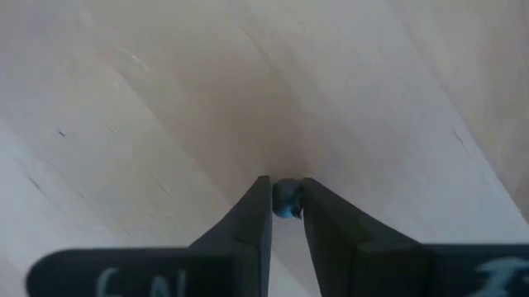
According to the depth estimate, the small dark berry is 0.098 m from the camera.
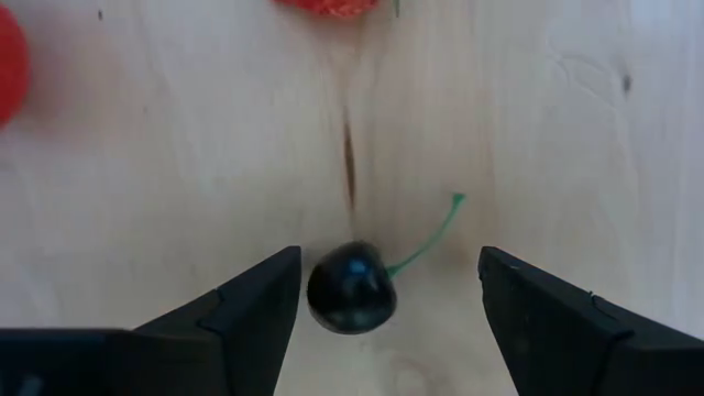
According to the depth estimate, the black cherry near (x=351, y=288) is 0.101 m from the camera.
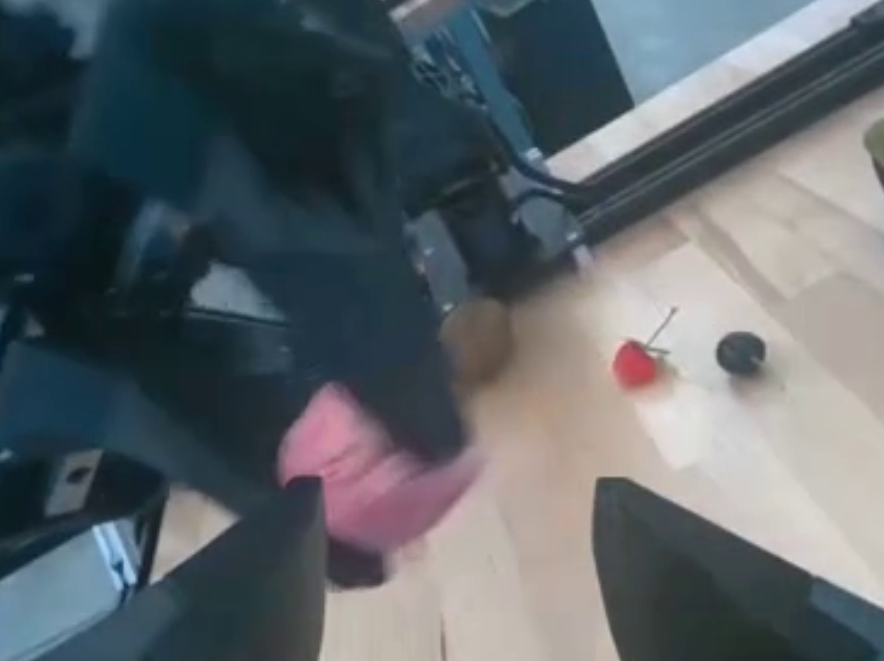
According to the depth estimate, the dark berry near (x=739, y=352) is 0.412 m from the camera.
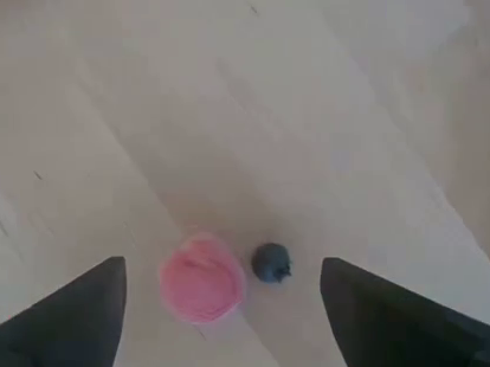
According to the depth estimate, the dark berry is 0.142 m from the camera.
